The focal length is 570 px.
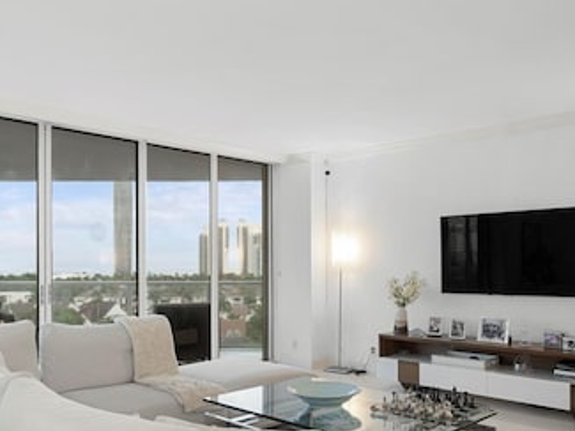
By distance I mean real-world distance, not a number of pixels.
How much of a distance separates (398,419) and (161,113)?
3238 mm

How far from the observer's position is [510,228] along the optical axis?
16.8 ft

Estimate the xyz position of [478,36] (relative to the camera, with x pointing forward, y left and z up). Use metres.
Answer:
(3.30, -1.07, 1.00)

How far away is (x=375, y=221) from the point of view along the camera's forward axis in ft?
20.5

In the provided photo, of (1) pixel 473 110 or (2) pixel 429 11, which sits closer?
(2) pixel 429 11

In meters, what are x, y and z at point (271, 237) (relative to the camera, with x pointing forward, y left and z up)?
(6.81, 0.19, -0.28)

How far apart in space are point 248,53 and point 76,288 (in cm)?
282

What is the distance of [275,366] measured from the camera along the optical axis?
4135mm

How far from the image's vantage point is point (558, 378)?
4.41m

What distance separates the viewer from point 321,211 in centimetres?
666

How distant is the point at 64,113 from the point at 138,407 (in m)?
2.83

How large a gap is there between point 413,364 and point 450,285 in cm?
86

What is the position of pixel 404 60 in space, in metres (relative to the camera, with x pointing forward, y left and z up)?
(3.68, -0.73, 0.96)

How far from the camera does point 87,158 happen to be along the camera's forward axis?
531cm

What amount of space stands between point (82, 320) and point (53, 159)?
1469 mm

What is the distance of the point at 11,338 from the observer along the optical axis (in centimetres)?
333

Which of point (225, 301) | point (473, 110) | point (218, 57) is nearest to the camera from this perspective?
point (218, 57)

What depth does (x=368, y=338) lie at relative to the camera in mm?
6157

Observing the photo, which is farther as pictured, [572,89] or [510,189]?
[510,189]

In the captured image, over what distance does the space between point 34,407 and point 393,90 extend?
3.50m

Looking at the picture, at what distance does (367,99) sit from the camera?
4.52 m

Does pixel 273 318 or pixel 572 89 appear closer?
pixel 572 89

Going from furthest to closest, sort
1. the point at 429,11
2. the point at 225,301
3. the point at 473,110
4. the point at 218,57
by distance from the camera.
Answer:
the point at 225,301 → the point at 473,110 → the point at 218,57 → the point at 429,11
